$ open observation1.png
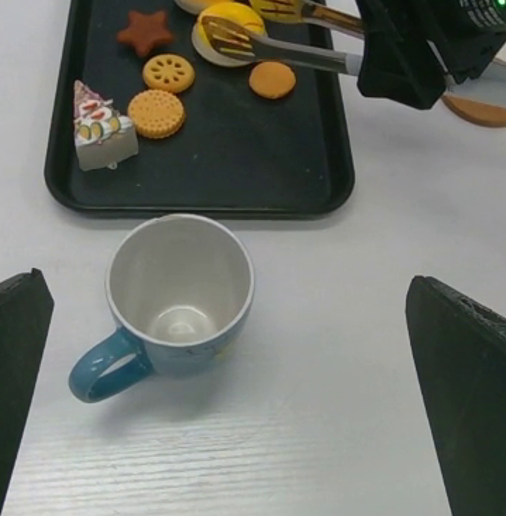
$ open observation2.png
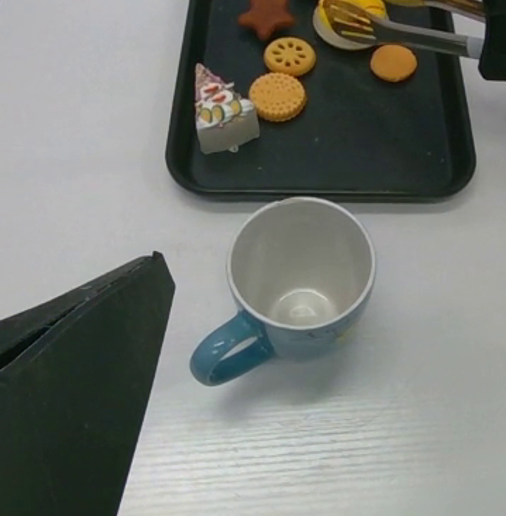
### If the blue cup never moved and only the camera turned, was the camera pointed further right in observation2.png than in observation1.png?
No

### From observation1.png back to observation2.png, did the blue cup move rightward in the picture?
Yes

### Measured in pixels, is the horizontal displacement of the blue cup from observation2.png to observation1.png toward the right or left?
Left

